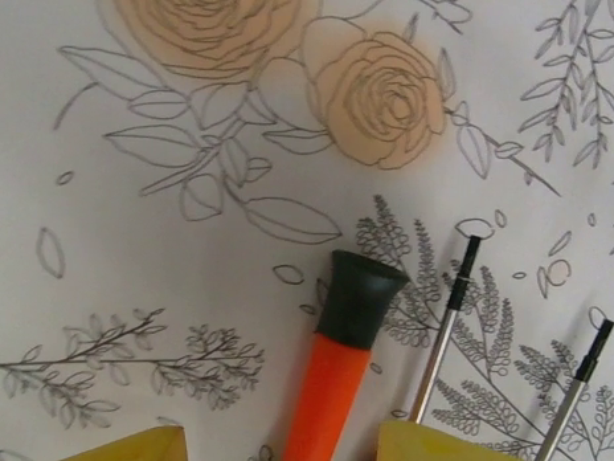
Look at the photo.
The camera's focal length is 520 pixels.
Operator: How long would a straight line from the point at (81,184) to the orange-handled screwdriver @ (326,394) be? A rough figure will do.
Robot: 63 millimeters
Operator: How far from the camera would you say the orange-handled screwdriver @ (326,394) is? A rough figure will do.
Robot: 102 millimeters
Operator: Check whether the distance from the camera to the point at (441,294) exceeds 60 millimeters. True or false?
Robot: true
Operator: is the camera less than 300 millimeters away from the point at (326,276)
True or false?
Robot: true
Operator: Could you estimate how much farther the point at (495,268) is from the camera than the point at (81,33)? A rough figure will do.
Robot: 22 millimeters
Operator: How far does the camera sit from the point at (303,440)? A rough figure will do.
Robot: 103 millimeters
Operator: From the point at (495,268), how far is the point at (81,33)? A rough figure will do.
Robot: 98 millimeters
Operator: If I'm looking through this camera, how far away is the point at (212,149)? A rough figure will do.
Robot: 102 millimeters
